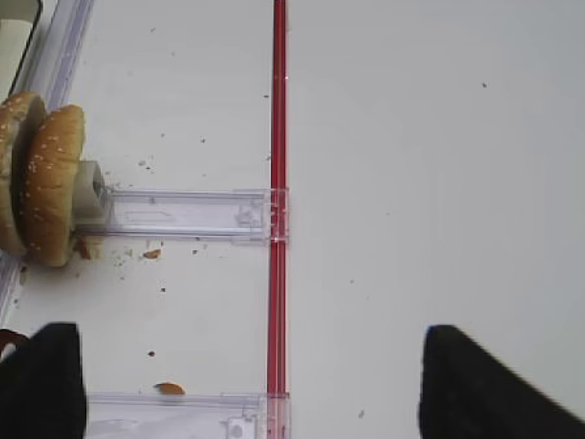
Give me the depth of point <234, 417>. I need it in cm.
Looks like 32.8 centimetres.
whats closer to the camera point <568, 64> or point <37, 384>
The nearer one is point <37, 384>.
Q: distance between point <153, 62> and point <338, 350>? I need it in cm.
roughly 26.1 centimetres
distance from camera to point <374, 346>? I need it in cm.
Somewhere near 35.4 centimetres.
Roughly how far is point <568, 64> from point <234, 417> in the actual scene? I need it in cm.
It comes to 35.7 centimetres.
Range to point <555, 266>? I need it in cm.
38.8 centimetres.
